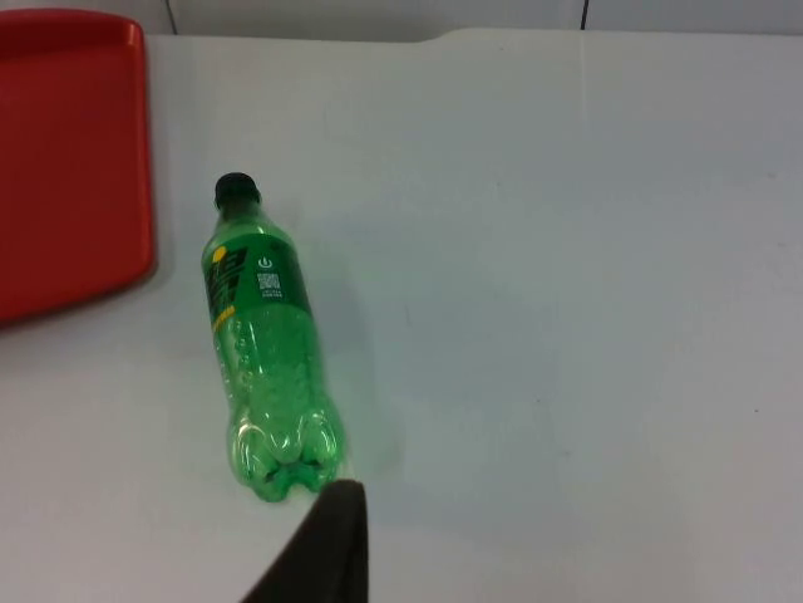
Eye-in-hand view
the bottle at x=285, y=430 width (real) - 0.058m
the red tray at x=77, y=220 depth value - 0.571m
farther from viewpoint the black cap at x=235, y=185 vs the bottle at x=285, y=430 - the black cap
